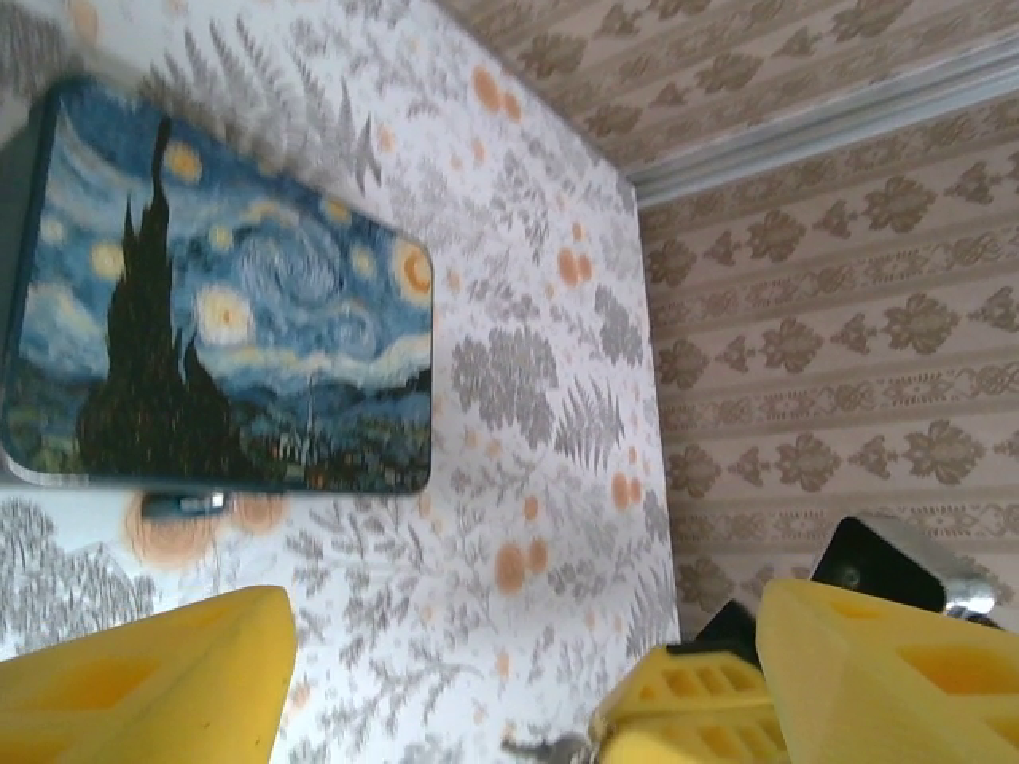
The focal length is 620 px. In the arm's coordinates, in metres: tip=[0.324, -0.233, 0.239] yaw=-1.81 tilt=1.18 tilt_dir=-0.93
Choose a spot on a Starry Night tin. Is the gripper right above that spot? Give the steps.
Starry Night tin: pixel (217, 327)
Where the gripper would land: left of the picture
Error right in the picture ≈ 0.024 m
Error up in the picture ≈ 0.092 m
Picture right, in the arm's axes = (cos(yaw), sin(yaw)) = (cos(-1.81), sin(-1.81)) = (-0.237, -0.972)
Picture up, in the arm's axes = (-sin(yaw), cos(yaw)) = (0.972, -0.237)
Move = error right · picture right + error up · picture up = 0.024 · (-0.237, -0.972) + 0.092 · (0.972, -0.237) = (0.084, -0.045) m
Goal = tip + move = (0.324, -0.233) + (0.084, -0.045) = (0.408, -0.278) m
Length of the move = √(0.084² + (-0.045)²) = 0.095 m
Lined up (within 0.02 m)? 0.095 ≥ 0.02, so no
